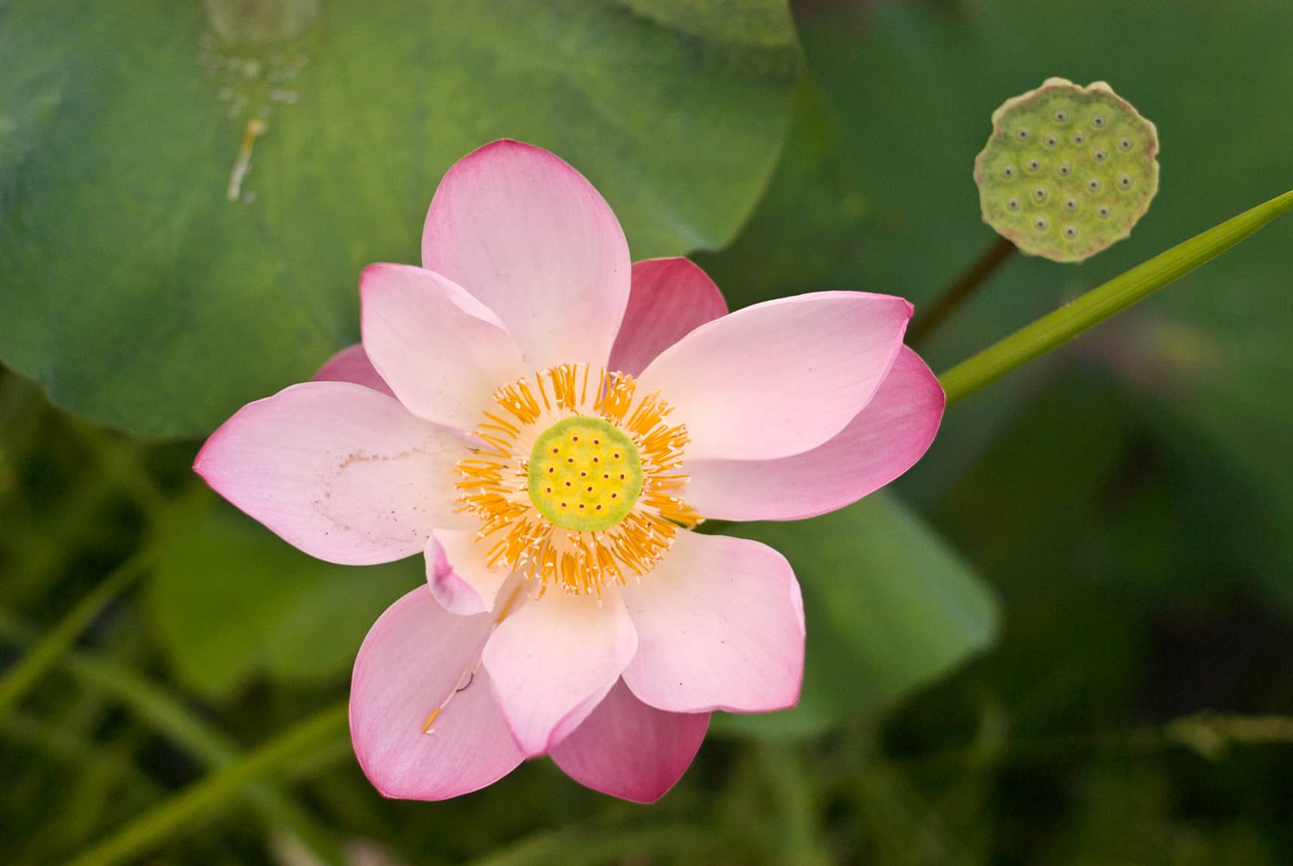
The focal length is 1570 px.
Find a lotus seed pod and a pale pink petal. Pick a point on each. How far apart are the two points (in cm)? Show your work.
Lotus seed pod: at (1067, 170), depth ≈ 49.9 cm
Pale pink petal: at (337, 472), depth ≈ 47.3 cm
Offset in the image plane ≈ 24.6 cm
Depth offset = 49.9 - 47.3 = 2.6 cm
Total distance = √(offset in the image plane² + depth offset²) = √(24.6² + 2.6²) = 24.7 cm
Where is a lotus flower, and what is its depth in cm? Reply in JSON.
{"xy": [573, 482], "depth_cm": 49.5}
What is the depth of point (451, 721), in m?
0.480
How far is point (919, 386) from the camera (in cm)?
48.3
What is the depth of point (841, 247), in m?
0.735
